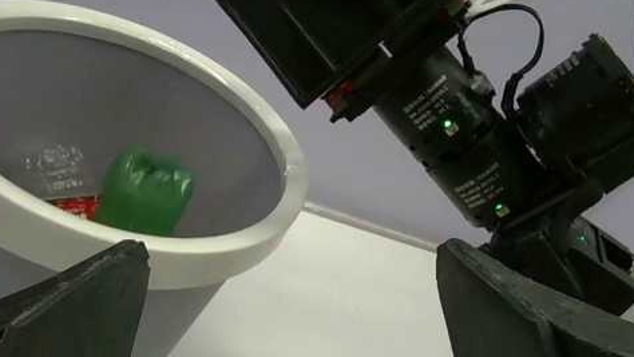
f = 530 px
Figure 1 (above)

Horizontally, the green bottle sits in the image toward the left.
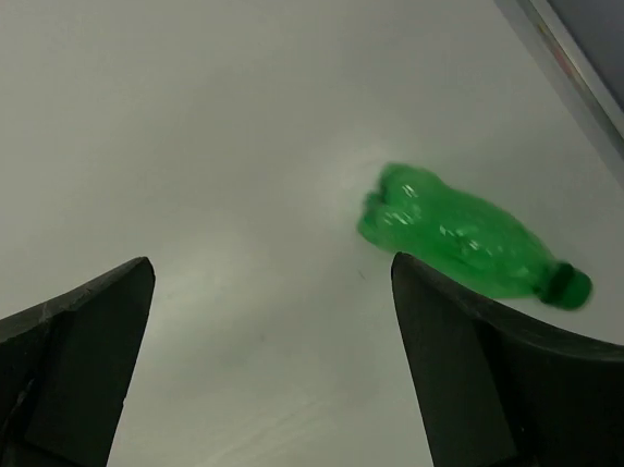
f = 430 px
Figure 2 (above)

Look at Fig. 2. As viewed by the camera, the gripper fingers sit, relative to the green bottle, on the left.
